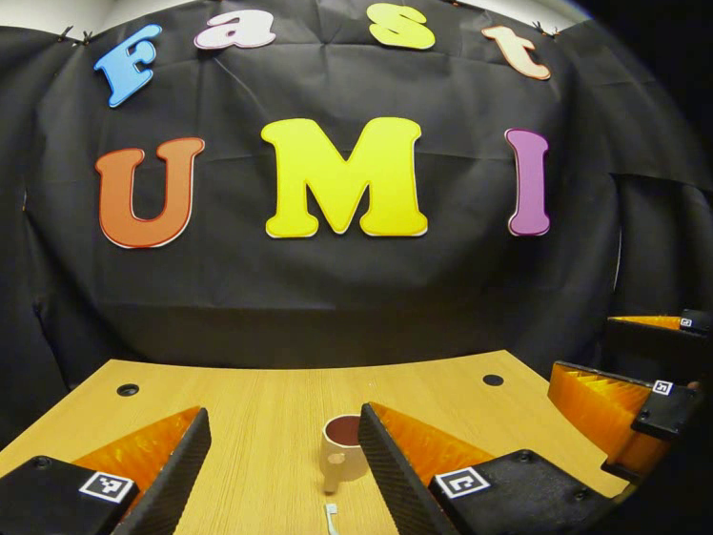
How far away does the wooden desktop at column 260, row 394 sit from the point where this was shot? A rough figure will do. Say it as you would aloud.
fifty-nine centimetres
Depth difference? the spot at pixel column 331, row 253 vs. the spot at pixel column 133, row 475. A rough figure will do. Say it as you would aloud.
sixty-six centimetres
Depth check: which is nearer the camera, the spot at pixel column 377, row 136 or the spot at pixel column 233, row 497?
the spot at pixel column 233, row 497
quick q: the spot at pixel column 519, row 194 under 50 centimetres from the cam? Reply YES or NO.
NO
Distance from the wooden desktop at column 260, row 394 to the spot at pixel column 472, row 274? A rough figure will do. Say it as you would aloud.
sixty-three centimetres
